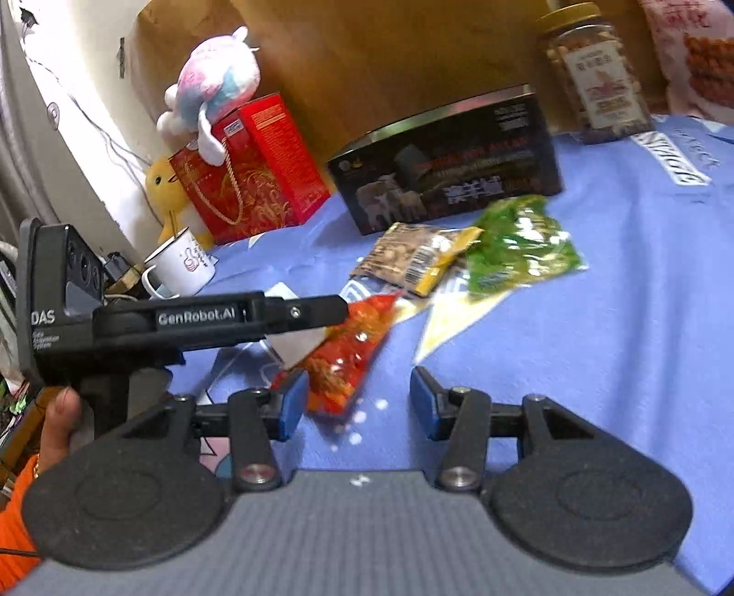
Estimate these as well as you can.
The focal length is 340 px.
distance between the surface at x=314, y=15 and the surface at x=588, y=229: 45.7 cm
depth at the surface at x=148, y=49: 46.0 cm
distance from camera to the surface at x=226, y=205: 51.0 cm
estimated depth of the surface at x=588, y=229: 17.9 cm
